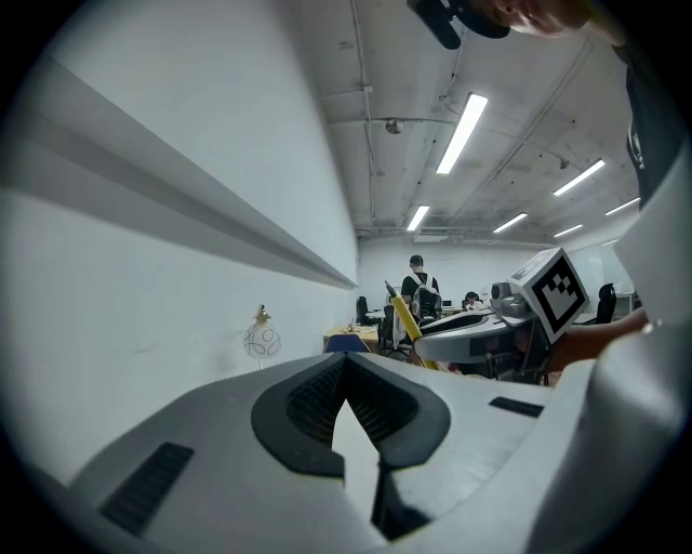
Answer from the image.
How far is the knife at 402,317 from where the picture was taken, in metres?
0.182 metres
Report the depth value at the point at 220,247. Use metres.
0.520 metres
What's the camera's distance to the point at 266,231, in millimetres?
694 millimetres
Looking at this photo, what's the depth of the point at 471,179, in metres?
2.612 metres
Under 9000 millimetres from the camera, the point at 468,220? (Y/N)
Y
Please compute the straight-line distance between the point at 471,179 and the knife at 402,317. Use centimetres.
410.6 centimetres
